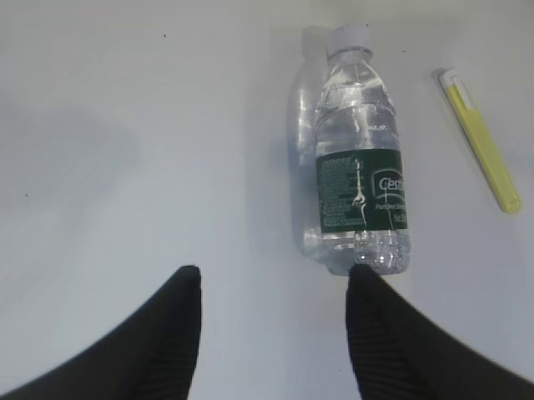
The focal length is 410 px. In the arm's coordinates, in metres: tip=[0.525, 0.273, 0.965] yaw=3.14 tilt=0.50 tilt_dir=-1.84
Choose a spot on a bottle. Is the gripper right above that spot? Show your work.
Bottle: at (360, 185)
Going straight down, the gripper lands at: (235, 255)
Gap right in the picture ≈ 0.077 m
Gap up in the picture ≈ 0.049 m
Picture right, in the arm's axes = (cos(yaw), sin(yaw)) = (cos(3.14), sin(3.14)) = (-1.000, 0.002)
Picture up, in the arm's axes = (-sin(yaw), cos(yaw)) = (-0.002, -1.000)
Move = gap right × picture right + gap up × picture up = 0.077 × (-1.000, 0.002) + 0.049 × (-0.002, -1.000) = (-0.077, -0.049) m
Goal = tip + move = (0.525, 0.273) + (-0.077, -0.049) = (0.448, 0.224) m
Distance to move = √((-0.077)² + (-0.049)²) = 0.091 m
Lined up (within 0.02 m)? 0.091 ≥ 0.02, so no
